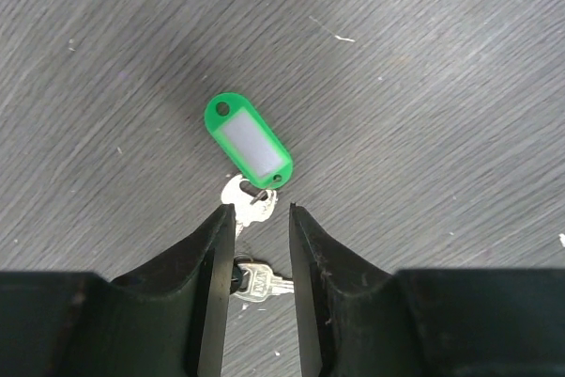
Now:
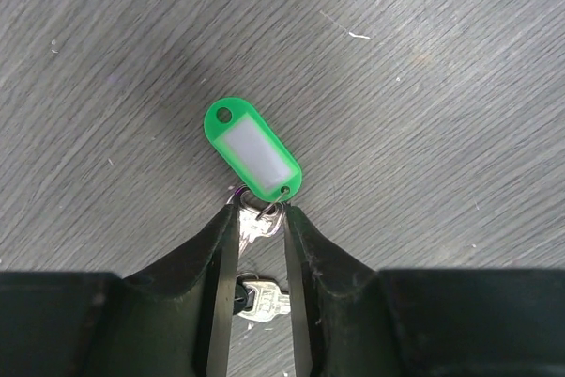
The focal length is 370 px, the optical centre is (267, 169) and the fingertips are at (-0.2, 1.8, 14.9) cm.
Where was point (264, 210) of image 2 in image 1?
[257, 196]
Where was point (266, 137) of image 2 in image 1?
[260, 129]
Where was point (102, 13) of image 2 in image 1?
[115, 15]
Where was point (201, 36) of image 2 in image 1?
[203, 37]
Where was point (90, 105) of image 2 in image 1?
[102, 98]
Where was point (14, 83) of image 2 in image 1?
[35, 77]
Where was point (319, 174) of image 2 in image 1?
[309, 164]
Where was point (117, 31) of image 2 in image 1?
[128, 32]
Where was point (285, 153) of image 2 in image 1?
[278, 144]
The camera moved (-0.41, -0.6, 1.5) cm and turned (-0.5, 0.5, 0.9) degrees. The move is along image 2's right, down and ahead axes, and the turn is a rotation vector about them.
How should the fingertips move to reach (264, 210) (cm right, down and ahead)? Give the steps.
Same point in image 1: (257, 196)
Lens distortion: small
Without the rotation = (257, 196) rotated by (0.5, -0.5, -0.9) degrees = (254, 193)
Disparity in y = 193 - 210 = -17 px
Pixels from centre = 193 - 169 = 24 px
Depth = (focal length × move down - pixels from centre × move ahead) / disparity = (370 × (-0.6) - 24 × 1.5) / (-17) = (-222 - 36) / (-17) = -258 / (-17) = 15.2 cm
Right of the camera = (x - centre x) × depth / focal length = (264 - 267) × 15.2 / 370 = -0.1 cm
Down from the camera = (y - centre y) × depth / focal length = (210 - 169) × 15.2 / 370 = 1.7 cm
From the fingertips = (right, down, depth) - fingertips = (-0.1, 1.7, 15.2) - (-0.2, 1.8, 14.9) = (0.1, -0.1, 0.3) cm
Between the fingers? yes
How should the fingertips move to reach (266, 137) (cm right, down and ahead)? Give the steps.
Same point in image 1: (260, 129)
Lens distortion: small
Without the rotation = (260, 129) rotated by (0.5, -0.5, -0.9) degrees = (256, 126)
Disparity in y = 126 - 137 = -11 px
Pixels from centre = 126 - 169 = -43 px
Depth = (focal length × move down - pixels from centre × move ahead) / disparity = (370 × (-0.6) - (-43) × 1.5) / (-11) = (-222 - (-64.5)) / (-11) = -157.5 / (-11) = 14.3 cm
Right of the camera = (x - centre x) × depth / focal length = (266 - 267) × 14.3 / 370 = 0.0 cm
Down from the camera = (y - centre y) × depth / focal length = (137 - 169) × 14.3 / 370 = -1.2 cm
From the fingertips = (right, down, depth) - fingertips = (0.0, -1.2, 14.3) - (-0.2, 1.8, 14.9) = (0.2, -3.0, -0.6) cm
Between the fingers? no
